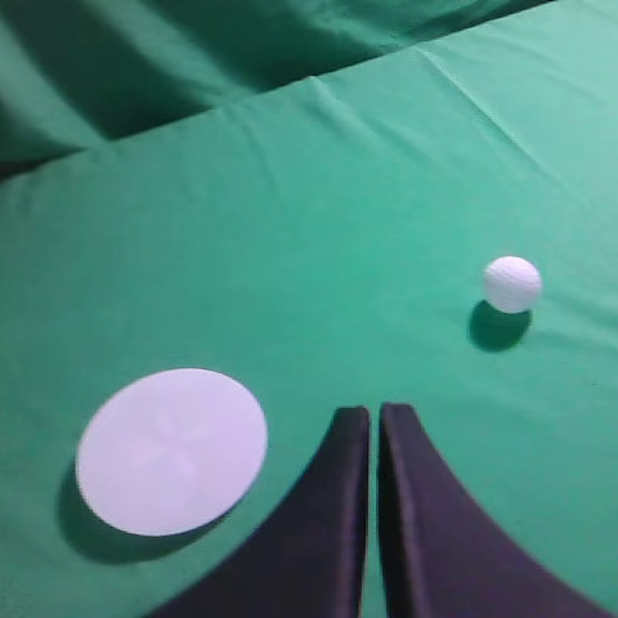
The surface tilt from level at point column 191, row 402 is 6°.
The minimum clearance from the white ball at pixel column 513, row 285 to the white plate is 17.1 centimeters.
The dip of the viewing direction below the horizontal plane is 46°.
